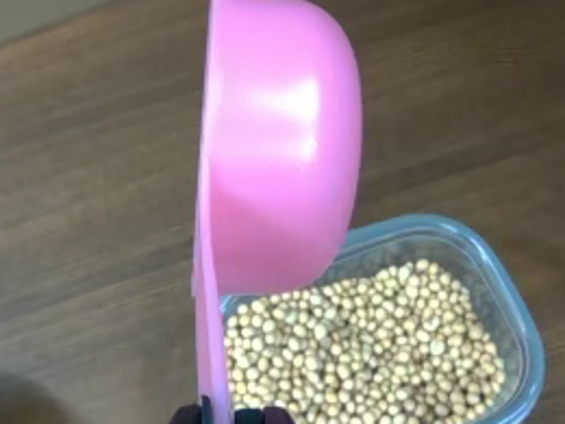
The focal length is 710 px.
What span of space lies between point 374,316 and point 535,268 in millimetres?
111

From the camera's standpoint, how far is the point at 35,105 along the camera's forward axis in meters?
0.524

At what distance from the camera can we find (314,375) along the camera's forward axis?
36.3cm

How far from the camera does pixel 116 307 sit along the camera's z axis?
450 millimetres

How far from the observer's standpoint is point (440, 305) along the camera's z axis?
0.394m

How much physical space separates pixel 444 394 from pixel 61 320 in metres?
0.239

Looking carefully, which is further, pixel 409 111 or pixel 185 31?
pixel 185 31

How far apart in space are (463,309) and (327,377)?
0.086m

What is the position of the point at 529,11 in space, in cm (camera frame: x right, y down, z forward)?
(17.7, -14.4, 51.3)

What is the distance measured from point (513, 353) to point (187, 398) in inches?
7.30

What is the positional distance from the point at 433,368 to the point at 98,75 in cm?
32.5

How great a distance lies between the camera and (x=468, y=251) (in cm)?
37.0

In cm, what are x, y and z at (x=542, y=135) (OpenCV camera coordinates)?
(16.9, -5.0, 47.1)

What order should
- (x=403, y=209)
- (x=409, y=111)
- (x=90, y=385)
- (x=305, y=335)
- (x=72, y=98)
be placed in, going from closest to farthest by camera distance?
1. (x=305, y=335)
2. (x=90, y=385)
3. (x=403, y=209)
4. (x=409, y=111)
5. (x=72, y=98)

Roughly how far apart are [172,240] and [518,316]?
22.2 cm

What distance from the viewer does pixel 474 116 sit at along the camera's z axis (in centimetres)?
48.2

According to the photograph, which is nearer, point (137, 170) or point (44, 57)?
point (137, 170)

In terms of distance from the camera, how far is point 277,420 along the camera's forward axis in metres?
0.088

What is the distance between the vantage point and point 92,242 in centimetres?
47.1

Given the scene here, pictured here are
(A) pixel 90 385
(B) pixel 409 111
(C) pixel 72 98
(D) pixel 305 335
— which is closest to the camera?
(D) pixel 305 335

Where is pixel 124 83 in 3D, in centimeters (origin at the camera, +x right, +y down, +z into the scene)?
(-12.0, -9.7, 52.3)

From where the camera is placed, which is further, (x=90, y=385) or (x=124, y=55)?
(x=124, y=55)

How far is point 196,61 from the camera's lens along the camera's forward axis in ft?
1.721
